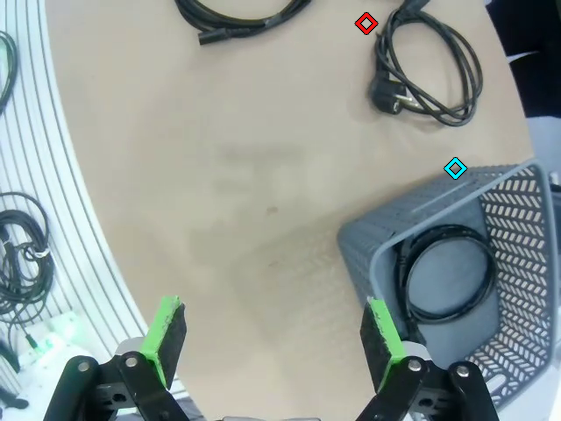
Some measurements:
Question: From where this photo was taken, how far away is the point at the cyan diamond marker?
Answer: It's roughly 35.9 centimeters from the lens.

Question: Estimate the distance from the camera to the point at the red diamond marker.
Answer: 32.1 centimeters.

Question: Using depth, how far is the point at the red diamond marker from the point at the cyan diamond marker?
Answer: They're about 21.1 centimeters apart.

